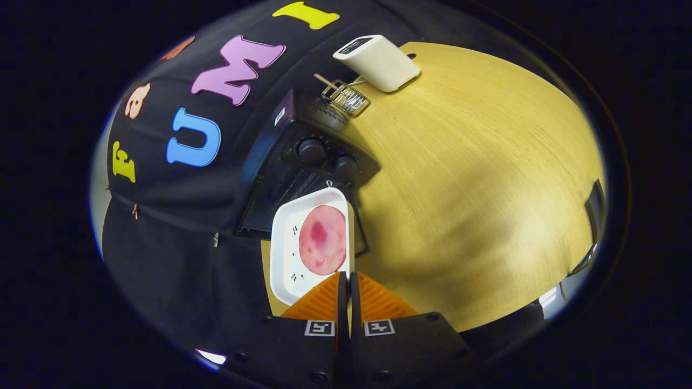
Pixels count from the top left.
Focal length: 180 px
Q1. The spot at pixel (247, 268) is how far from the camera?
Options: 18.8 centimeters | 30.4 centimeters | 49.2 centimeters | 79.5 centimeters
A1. 79.5 centimeters

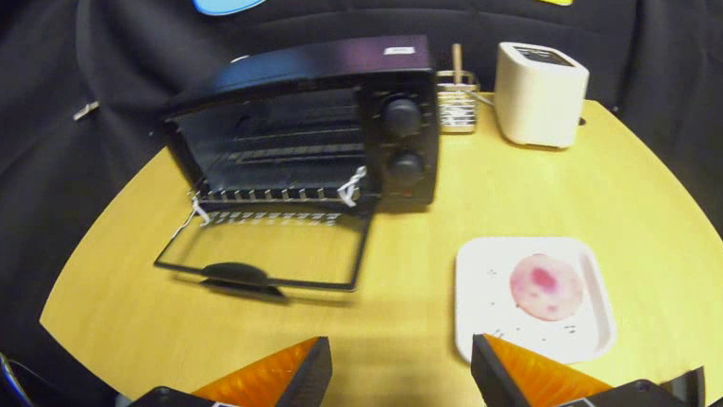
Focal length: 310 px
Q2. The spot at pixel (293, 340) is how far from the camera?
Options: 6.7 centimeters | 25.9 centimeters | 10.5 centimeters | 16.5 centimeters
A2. 25.9 centimeters

